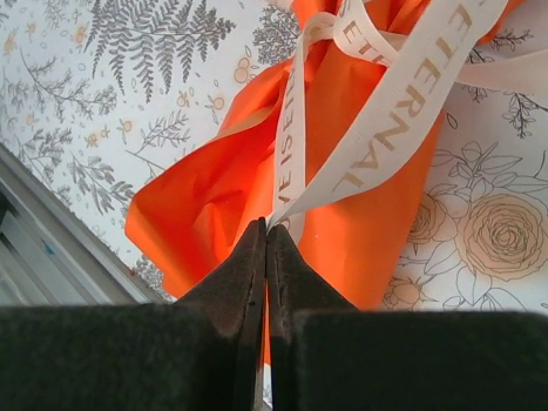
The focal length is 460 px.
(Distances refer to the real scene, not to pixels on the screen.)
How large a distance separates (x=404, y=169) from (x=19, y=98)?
391 mm

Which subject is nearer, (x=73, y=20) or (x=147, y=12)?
(x=147, y=12)

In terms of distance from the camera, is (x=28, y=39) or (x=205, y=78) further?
(x=28, y=39)

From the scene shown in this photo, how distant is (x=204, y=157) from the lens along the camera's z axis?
21.9cm

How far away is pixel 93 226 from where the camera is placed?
366mm

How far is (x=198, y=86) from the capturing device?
0.312 m

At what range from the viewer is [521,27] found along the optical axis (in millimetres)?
208

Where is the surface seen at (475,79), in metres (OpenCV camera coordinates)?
(0.097, -0.061, 0.217)

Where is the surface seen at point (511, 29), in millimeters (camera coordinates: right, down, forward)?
(111, -82, 210)

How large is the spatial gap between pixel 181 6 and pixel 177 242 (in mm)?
186

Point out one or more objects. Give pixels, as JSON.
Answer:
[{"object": "ribbon", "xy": [400, 116]}]

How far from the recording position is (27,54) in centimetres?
42.8

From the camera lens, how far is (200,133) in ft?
1.017

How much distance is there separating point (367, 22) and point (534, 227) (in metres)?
0.117

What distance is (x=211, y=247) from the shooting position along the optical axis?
0.769ft

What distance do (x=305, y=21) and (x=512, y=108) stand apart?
4.09 inches

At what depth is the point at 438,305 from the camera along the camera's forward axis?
0.743 ft
